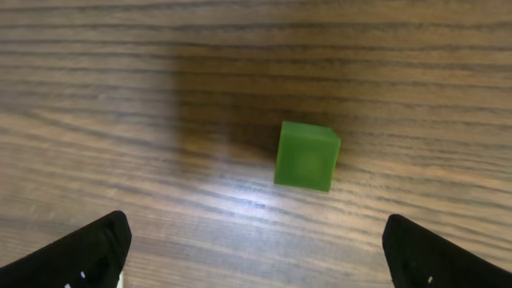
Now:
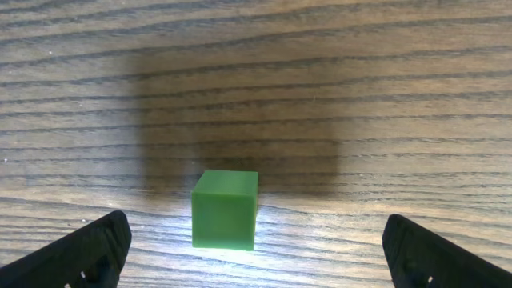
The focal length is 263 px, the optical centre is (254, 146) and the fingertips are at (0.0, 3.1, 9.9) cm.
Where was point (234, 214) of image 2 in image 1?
[319, 157]
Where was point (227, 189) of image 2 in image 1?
[311, 136]
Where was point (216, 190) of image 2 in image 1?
[301, 133]
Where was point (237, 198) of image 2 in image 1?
[323, 143]
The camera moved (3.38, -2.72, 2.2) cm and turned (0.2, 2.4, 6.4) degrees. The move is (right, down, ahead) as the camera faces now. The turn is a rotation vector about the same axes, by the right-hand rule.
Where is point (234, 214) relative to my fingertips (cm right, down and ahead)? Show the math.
Same point in image 1: (319, 157)
Lens distortion: small
Corrected for the turn = (319, 157) rotated by (-0.2, -2.4, -6.4) degrees = (308, 151)
Shift in x = 308 - 234 = 74 px
Pixels from centre = 308 - 254 = 54 px
Depth = (focal length * move right - pixels from centre * move ahead) / shift = (263 * 3.38 - 54 * 2.2) / 74 = (888.94 - 118.8) / 74 = 770.14 / 74 = 10.4 cm
Right of the camera = (x - centre x) * depth / focal length = (234 - 254) * 10.4 / 263 = -0.8 cm
Down from the camera = (y - centre y) * depth / focal length = (214 - 146) * 10.4 / 263 = 2.7 cm
From the fingertips = (right, down, depth) - fingertips = (-0.8, 2.7, 10.4) - (0.0, 3.1, 9.9) = (-0.8, -0.4, 0.5) cm
Would closing now pinch that exact spot? maybe
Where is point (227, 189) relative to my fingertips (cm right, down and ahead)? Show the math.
Same point in image 1: (311, 136)
Lens distortion: small
Corrected for the turn = (311, 136) rotated by (-0.2, -2.4, -6.4) degrees = (298, 131)
Shift in x = 298 - 227 = 71 px
Pixels from centre = 298 - 254 = 44 px
Depth = (focal length * move right - pixels from centre * move ahead) / shift = (263 * 3.38 - 44 * 2.2) / 71 = (888.94 - 96.8) / 71 = 792.14 / 71 = 11.2 cm
Right of the camera = (x - centre x) * depth / focal length = (227 - 254) * 11.2 / 263 = -1.1 cm
Down from the camera = (y - centre y) * depth / focal length = (189 - 146) * 11.2 / 263 = 1.8 cm
From the fingertips = (right, down, depth) - fingertips = (-1.1, 1.8, 11.2) - (0.0, 3.1, 9.9) = (-1.1, -1.3, 1.3) cm
Would closing now pinch that exact spot? no
